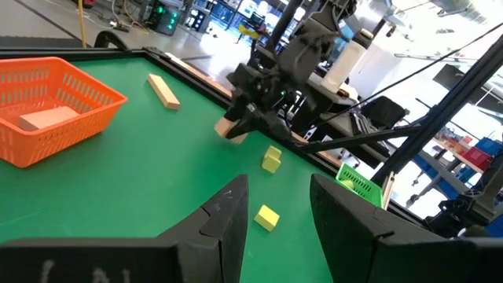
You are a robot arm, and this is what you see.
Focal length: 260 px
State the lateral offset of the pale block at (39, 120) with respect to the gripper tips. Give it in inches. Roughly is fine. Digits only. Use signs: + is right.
-10
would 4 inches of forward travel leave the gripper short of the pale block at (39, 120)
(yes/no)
Yes
